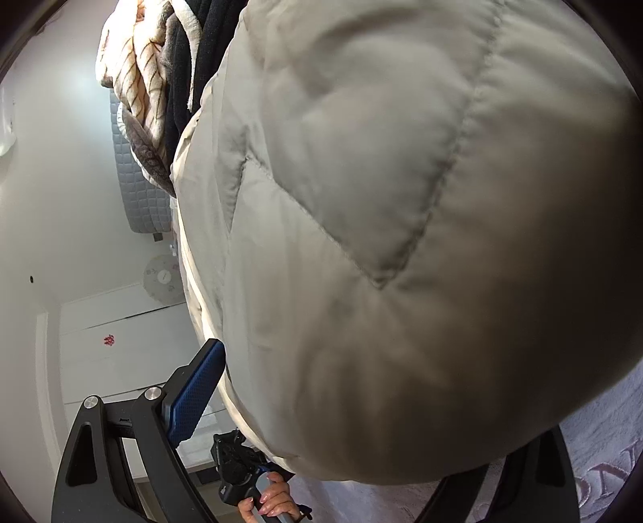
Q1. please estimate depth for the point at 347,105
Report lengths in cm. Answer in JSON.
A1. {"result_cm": 3.2}

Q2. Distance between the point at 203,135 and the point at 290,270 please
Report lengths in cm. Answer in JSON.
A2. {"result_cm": 7.3}

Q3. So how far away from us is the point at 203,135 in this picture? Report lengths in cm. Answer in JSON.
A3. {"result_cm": 7.8}

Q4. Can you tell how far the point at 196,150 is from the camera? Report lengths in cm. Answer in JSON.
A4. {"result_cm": 8.3}

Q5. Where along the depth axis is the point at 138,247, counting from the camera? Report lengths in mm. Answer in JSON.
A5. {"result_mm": 1757}

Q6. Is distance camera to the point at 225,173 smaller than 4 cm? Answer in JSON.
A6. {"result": false}

